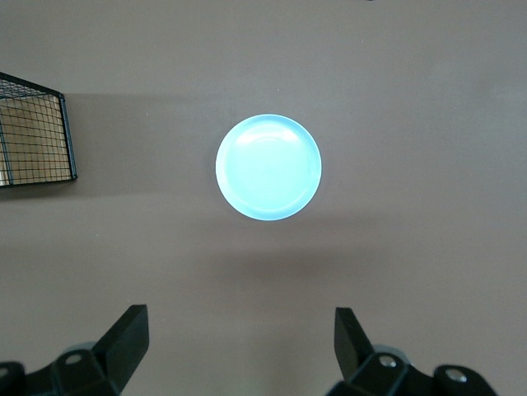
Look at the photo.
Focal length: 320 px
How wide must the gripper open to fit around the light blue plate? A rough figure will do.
Side to side, the width of the light blue plate is about 182 millimetres.
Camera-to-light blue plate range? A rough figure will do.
The light blue plate appears at a camera distance of 560 millimetres.
